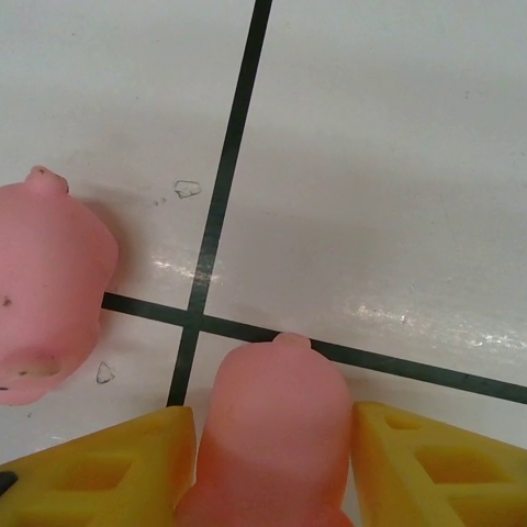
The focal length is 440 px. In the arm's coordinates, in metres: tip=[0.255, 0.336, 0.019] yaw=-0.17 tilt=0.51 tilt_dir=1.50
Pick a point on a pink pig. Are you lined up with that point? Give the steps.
Pink pig: pixel (271, 412)
Where the gripper would land: (271, 428)
Gap right in the picture ≈ 0.001 m
Gap up in the picture ≈ 0.008 m
Picture right, in the arm's axes = (cos(yaw), sin(yaw)) = (cos(-0.17), sin(-0.17)) = (0.986, -0.169)
Picture up, in the arm's axes = (-sin(yaw), cos(yaw)) = (0.169, 0.986)
Move = gap right · picture right + gap up · picture up = 0.001 · (0.986, -0.169) + 0.008 · (0.169, 0.986) = (0.002, 0.008) m
New position = tip + move = (0.255, 0.336) + (0.002, 0.008) = (0.257, 0.344) m
Length of the move = √(0.002² + 0.008²) = 0.008 m
Lined up (within 0.02 m)? 0.008 < 0.02, so yes
